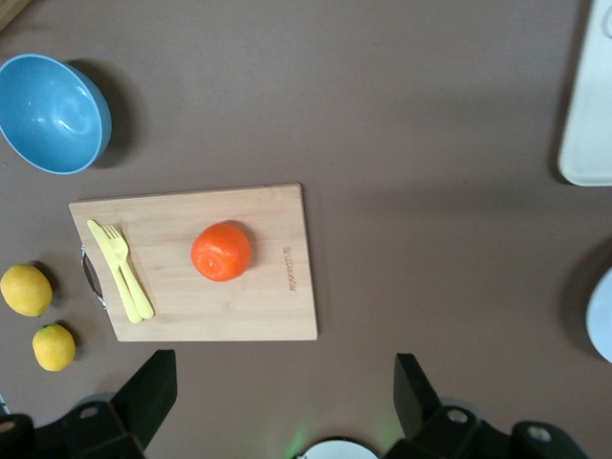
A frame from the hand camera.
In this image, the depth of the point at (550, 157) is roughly 43.7 cm.
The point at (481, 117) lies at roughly 42.9 cm from the camera.
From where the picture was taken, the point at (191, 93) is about 45.5 cm away.
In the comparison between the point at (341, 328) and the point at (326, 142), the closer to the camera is the point at (326, 142).
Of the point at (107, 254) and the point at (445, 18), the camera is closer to the point at (445, 18).
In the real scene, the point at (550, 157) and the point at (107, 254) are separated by 60.0 cm, point to point.
